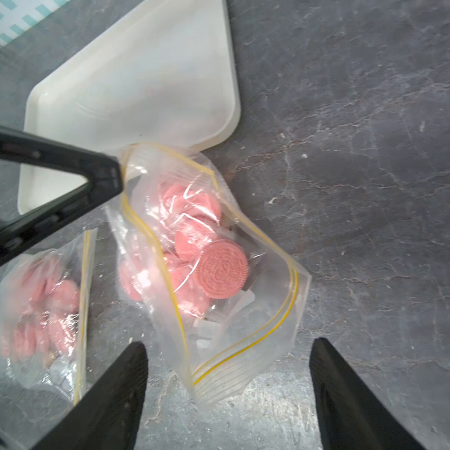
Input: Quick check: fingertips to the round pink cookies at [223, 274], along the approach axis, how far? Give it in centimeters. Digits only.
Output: 7.4
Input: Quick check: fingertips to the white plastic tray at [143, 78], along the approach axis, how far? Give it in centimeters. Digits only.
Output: 33.1
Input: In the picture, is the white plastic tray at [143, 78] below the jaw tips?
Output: no
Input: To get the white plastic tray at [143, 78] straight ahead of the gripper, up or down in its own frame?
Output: up
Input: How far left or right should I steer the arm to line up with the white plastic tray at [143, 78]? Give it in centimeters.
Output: 11.6 to the left
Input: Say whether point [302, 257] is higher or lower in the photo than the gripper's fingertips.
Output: higher
